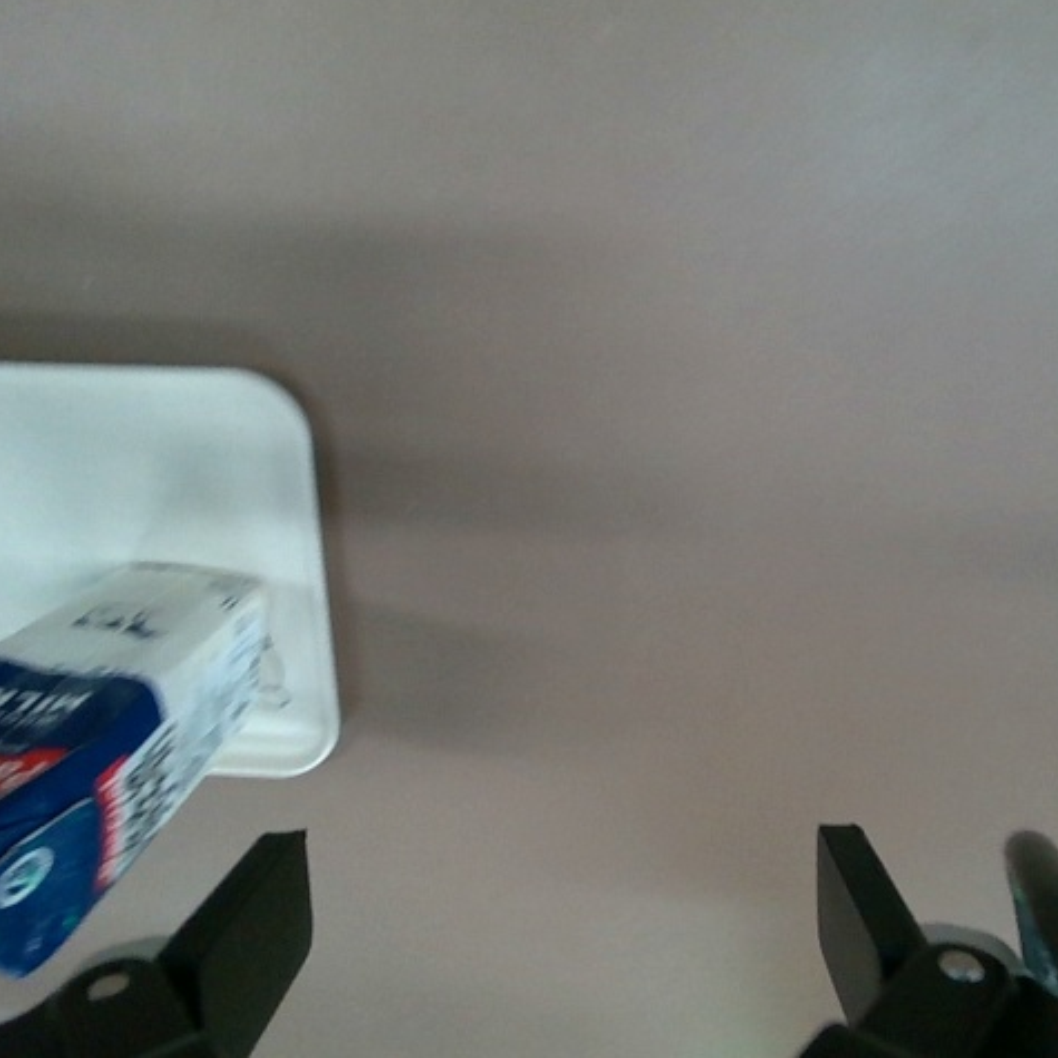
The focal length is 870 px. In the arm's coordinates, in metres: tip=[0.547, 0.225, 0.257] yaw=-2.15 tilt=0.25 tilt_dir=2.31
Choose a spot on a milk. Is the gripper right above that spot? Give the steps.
Milk: pixel (83, 769)
Going straight down, the gripper lands at: (625, 464)
Error right in the image ~ -0.174 m
Error up in the image ~ -0.061 m
Image right, in the arm's axes = (cos(yaw), sin(yaw)) = (cos(-2.15), sin(-2.15)) = (-0.547, -0.837)
Image up, in the arm's axes = (-sin(yaw), cos(yaw)) = (0.837, -0.547)
Move = error right * image right + error up * image up = -0.174 * (-0.547, -0.837) + (-0.061) * (0.837, -0.547) = (0.044, 0.179) m
Target = tip + move = (0.547, 0.225) + (0.044, 0.179) = (0.591, 0.404) m
Length of the move = sqrt(0.044**2 + 0.179**2) = 0.184 m
Lined up (within 0.02 m)? 0.184 >= 0.02, so no
